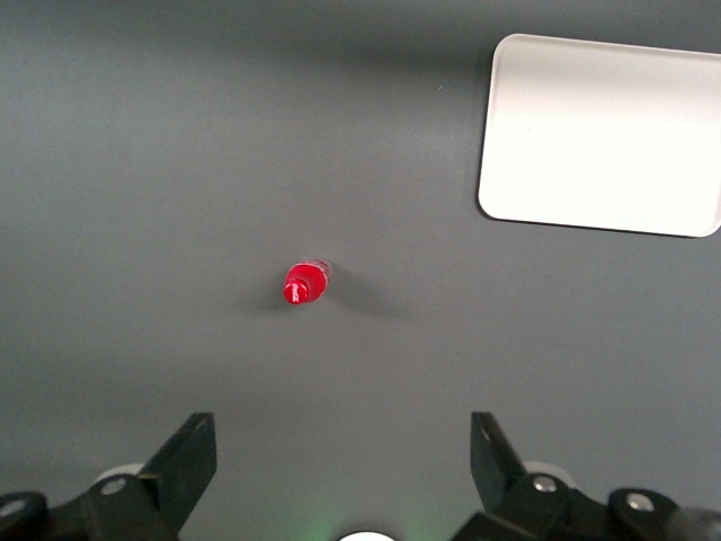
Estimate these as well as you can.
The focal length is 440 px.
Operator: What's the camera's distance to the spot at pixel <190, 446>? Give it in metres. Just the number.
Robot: 0.125
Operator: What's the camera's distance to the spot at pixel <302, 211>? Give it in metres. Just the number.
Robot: 0.643
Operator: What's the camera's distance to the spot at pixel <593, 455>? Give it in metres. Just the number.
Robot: 0.701
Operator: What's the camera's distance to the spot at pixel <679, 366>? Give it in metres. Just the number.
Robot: 0.688
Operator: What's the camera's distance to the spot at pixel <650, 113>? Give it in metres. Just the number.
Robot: 0.637
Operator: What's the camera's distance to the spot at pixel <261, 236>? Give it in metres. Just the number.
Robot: 0.645
